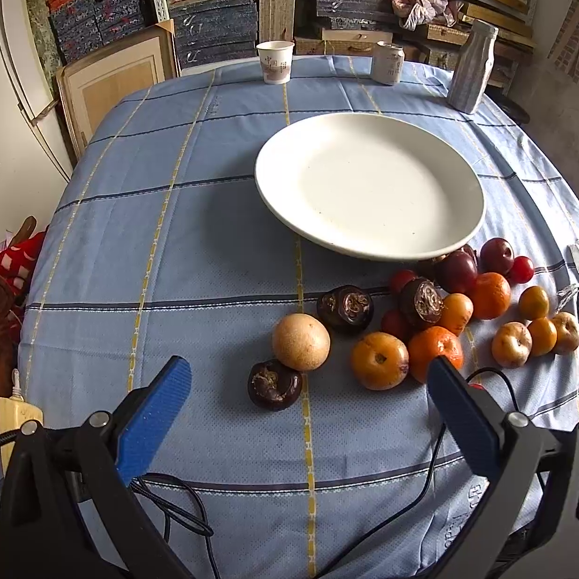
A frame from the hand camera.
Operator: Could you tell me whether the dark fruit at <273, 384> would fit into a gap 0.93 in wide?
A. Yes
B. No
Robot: B
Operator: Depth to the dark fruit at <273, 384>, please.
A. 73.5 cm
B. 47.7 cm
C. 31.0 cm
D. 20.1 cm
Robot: D
